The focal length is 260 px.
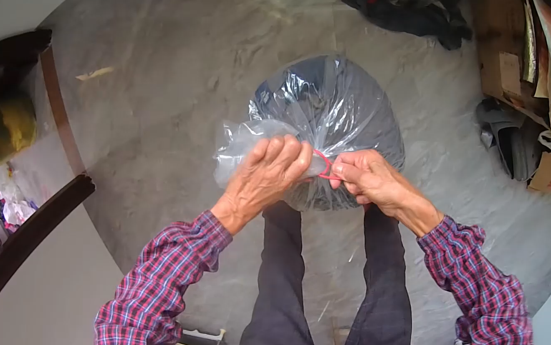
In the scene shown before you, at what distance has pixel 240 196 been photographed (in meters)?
0.329

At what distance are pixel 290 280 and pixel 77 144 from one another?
1.187 metres

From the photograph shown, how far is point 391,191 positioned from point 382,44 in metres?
0.595

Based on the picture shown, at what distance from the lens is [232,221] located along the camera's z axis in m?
0.325

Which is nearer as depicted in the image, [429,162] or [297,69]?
[297,69]

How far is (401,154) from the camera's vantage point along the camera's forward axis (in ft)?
1.191

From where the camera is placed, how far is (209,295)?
4.376 ft

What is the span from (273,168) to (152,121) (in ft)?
2.572

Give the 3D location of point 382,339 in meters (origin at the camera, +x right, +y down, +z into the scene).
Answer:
(0.197, 0.293, 0.363)

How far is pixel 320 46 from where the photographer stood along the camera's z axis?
70.1 centimetres

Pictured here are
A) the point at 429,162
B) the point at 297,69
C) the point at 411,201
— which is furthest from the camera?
the point at 429,162

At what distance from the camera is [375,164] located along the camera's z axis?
291mm

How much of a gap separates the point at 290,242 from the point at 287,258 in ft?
0.182

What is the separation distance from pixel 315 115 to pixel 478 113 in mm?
708

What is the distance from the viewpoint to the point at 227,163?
1.074 ft

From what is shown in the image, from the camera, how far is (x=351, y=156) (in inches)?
12.57

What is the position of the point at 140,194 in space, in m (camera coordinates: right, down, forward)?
(-0.624, 0.087, 1.079)

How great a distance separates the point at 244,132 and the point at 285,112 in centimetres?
6.0

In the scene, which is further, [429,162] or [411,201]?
[429,162]

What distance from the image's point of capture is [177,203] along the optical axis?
3.482 ft

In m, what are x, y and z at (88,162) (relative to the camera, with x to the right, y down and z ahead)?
(-0.925, -0.082, 1.040)

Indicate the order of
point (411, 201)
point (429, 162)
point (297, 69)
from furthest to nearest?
point (429, 162) → point (297, 69) → point (411, 201)
